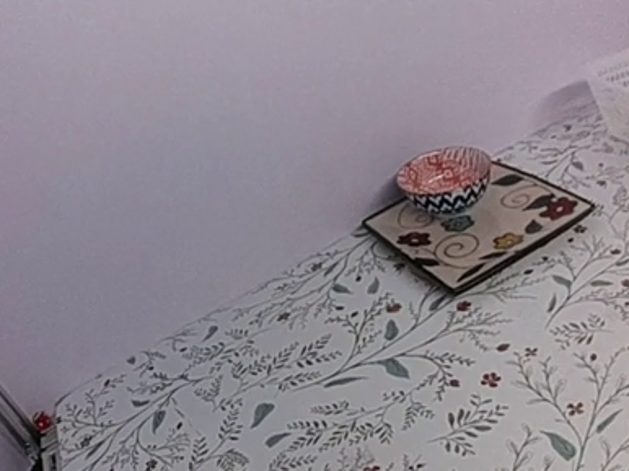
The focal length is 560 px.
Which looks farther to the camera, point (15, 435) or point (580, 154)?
point (580, 154)

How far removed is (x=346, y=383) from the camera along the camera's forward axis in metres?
0.494

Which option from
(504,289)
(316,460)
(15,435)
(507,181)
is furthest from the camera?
(507,181)

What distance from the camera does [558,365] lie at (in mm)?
423

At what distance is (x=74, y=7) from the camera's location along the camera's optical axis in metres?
0.501

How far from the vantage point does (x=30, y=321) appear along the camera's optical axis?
57.7cm

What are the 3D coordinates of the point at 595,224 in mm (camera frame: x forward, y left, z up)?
(568, -313, 16)

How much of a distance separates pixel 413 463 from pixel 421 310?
185mm

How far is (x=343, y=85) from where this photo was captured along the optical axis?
2.151ft

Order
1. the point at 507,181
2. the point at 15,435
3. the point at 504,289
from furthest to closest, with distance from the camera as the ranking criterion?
the point at 507,181 → the point at 15,435 → the point at 504,289

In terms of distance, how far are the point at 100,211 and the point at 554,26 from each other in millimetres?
698

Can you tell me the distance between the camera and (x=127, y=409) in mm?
558

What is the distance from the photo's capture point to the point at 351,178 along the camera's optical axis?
0.700m

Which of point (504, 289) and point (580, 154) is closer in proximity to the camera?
point (504, 289)

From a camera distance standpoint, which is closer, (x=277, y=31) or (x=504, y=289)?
(x=504, y=289)

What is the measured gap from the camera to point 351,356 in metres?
0.524

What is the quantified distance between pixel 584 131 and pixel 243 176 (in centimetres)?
51.3

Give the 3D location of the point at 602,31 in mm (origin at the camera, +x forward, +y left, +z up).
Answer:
(813, -483, 349)

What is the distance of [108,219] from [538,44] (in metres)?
0.650

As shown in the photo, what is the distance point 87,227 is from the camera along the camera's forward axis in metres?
0.576

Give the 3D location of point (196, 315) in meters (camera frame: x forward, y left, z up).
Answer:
(0.666, 0.145, -0.097)

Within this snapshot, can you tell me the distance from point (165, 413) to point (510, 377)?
0.339 m

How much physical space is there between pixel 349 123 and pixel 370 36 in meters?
0.111
